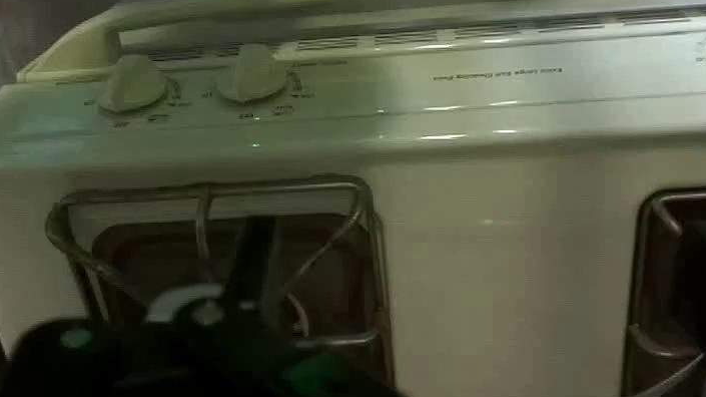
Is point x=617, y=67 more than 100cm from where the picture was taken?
Nope
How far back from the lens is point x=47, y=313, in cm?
52.6cm
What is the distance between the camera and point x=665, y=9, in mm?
542mm
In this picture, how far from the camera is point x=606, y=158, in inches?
17.8in
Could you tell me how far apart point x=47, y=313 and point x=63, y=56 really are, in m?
0.195m
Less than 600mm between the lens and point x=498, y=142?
Yep
